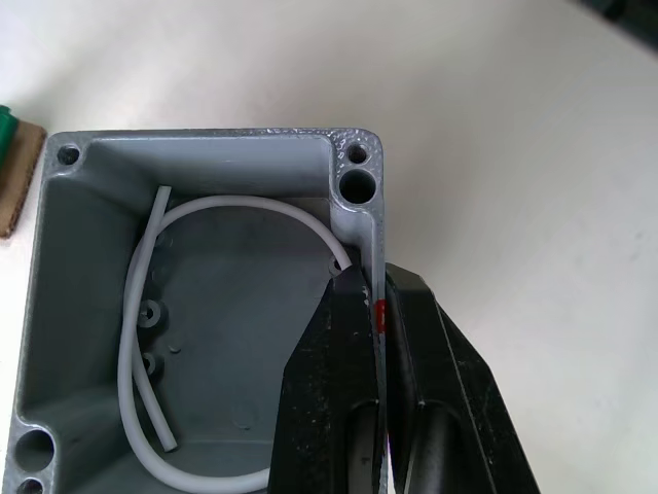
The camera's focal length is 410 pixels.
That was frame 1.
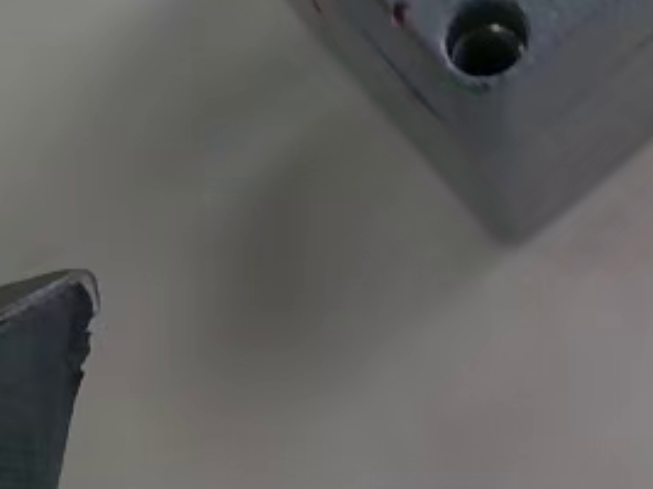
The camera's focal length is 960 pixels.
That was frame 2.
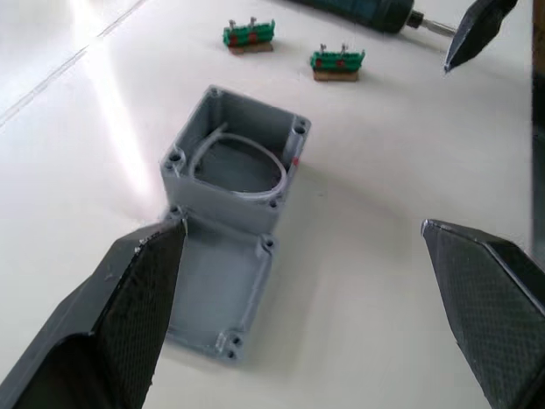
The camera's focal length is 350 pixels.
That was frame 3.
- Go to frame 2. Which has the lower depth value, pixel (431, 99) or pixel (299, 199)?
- pixel (431, 99)
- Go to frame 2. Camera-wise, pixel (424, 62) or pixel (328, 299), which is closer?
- pixel (424, 62)
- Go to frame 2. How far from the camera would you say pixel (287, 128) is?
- 14.7 cm
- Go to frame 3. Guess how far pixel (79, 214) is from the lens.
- 21.6 cm
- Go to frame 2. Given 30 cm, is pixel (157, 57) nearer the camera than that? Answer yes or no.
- yes
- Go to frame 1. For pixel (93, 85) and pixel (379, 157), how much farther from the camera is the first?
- 7.1 cm
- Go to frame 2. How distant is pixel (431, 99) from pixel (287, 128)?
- 5.1 cm
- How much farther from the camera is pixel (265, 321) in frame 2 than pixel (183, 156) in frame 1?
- 4.6 cm
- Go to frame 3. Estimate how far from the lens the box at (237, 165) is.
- 24.3 cm
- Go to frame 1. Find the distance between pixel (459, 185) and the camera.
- 13.6 cm
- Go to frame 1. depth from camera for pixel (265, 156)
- 9.1 cm
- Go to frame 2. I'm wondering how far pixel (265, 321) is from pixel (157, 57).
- 4.9 cm
